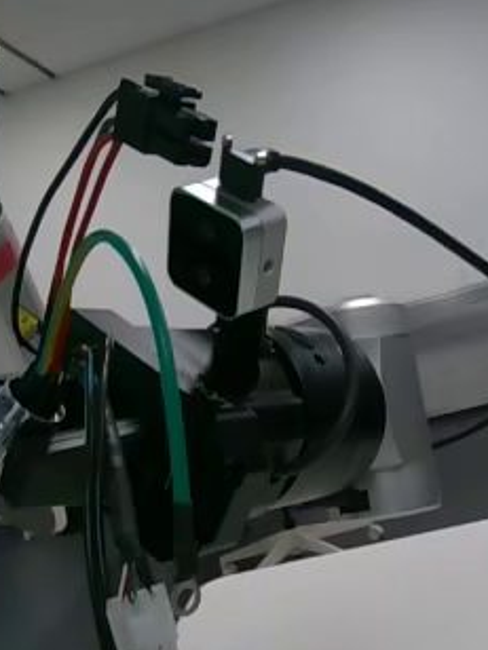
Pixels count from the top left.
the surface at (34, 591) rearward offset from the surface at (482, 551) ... 3.0 meters
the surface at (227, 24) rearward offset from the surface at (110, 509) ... 4.8 meters
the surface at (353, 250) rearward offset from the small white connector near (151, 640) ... 4.7 meters
